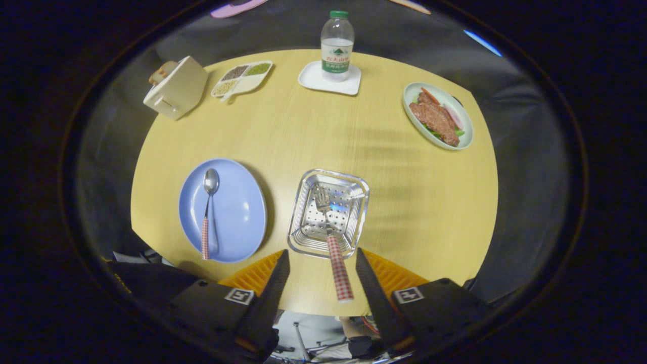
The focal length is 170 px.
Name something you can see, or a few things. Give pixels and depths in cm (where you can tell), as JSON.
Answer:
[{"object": "matching checked handle", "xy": [205, 239], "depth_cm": 23.4}, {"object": "round yellow wood-grain table", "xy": [404, 202], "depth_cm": 27.6}, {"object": "green cap", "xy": [339, 14]}, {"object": "square perforated metal cutlery holder", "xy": [354, 222]}, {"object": "white square coaster", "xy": [316, 80], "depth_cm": 29.9}, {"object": "red-and-white checked handle", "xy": [332, 240]}]

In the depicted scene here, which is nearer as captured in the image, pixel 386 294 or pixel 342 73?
pixel 386 294

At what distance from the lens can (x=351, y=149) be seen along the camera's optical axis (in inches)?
11.38

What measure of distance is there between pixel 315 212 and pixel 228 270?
0.237 m

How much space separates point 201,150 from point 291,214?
0.269 m

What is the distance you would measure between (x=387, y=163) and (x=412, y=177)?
5.8 centimetres

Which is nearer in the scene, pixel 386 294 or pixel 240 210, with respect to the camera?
pixel 386 294

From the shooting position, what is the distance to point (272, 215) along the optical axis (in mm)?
278

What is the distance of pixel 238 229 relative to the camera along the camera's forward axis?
0.267m

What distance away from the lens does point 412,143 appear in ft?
0.944

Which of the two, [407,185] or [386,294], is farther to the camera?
[407,185]

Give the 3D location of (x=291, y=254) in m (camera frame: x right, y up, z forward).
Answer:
(-0.062, -0.134, 0.270)

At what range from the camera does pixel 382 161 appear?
0.935 ft

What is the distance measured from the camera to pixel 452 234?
26.7cm

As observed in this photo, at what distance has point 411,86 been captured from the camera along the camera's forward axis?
10.56 inches

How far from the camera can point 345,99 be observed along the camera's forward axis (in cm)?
29.9

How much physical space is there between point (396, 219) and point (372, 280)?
0.669 ft

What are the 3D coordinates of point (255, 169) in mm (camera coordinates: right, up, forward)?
(-132, 42, 288)
